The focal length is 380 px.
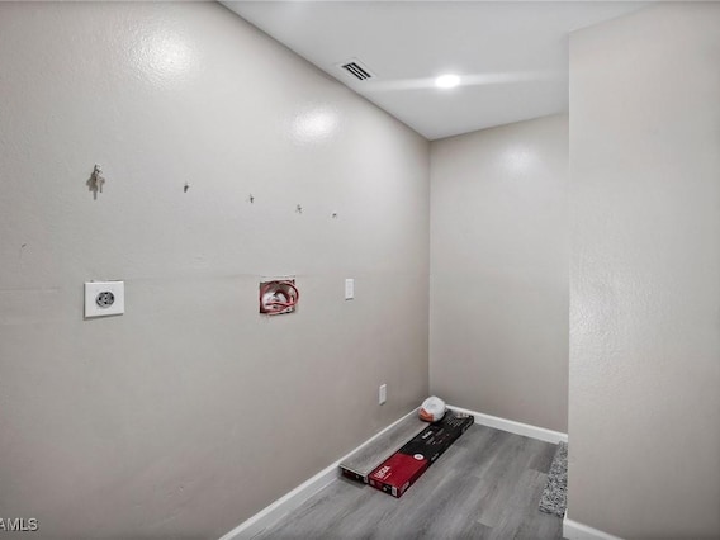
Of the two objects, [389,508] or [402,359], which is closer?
[389,508]

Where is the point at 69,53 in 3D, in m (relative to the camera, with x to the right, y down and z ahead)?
(-0.94, -0.70, 1.21)

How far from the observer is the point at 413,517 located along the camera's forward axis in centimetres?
199

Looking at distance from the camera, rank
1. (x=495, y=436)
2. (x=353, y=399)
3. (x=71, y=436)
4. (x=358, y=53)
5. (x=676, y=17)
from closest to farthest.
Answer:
(x=71, y=436) → (x=676, y=17) → (x=358, y=53) → (x=353, y=399) → (x=495, y=436)

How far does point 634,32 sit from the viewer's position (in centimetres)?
170

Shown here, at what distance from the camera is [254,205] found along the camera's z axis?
1822 mm

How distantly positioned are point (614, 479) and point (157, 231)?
225cm

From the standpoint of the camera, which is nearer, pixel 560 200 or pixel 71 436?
pixel 71 436

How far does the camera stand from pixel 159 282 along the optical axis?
145cm

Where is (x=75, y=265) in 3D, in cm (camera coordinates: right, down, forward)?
(-93, -1, 123)

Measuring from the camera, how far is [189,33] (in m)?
1.55

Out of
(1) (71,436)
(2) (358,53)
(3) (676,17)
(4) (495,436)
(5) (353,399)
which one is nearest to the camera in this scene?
(1) (71,436)

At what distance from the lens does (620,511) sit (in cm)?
172

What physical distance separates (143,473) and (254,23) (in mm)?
2017

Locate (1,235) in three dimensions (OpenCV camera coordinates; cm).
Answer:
(-104, -10, 108)

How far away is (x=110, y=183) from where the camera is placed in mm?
1316

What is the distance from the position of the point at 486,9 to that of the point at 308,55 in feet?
3.02

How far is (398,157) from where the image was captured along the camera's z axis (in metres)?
2.97

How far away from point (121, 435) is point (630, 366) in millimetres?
2101

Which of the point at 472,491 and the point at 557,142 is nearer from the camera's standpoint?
the point at 472,491

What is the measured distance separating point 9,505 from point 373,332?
195 cm

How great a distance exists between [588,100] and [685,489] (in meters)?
1.75

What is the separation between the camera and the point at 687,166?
158 centimetres
